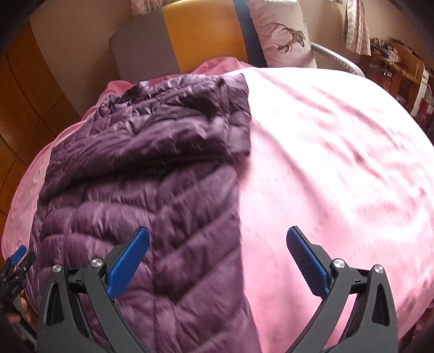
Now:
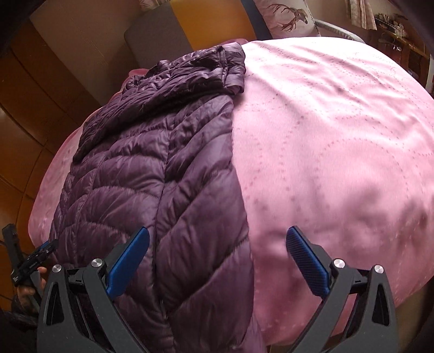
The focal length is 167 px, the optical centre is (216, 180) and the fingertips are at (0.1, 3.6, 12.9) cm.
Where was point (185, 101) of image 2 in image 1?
[171, 163]
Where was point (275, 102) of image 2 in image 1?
[291, 180]
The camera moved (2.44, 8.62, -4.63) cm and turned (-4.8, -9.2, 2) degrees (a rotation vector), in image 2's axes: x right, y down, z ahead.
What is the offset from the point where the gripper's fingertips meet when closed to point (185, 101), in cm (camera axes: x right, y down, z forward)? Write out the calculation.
Same point in image 1: (171, 163)
Lens distortion: too large to triangulate
Estimated depth ~ 22.4 cm
Right of the camera ~ -4.5 cm
Down from the camera ~ -11.8 cm
From the fingertips = (right, down, depth) - fingertips = (-4.5, -11.8, 22.4) - (0.1, 3.6, 12.9) = (-4.6, -15.4, 9.5) cm
Would closing now pinch that exact spot? no
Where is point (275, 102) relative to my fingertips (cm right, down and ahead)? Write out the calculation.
Same point in image 1: (291, 180)
Lens distortion: too large to triangulate
Estimated depth ~ 19.0 cm
Right of the camera ~ 7.8 cm
Down from the camera ~ -10.2 cm
From the fingertips = (right, down, depth) - fingertips = (7.8, -10.2, 19.0) - (0.1, 3.6, 12.9) = (7.7, -13.8, 6.1) cm
Would closing now pinch that exact spot? no
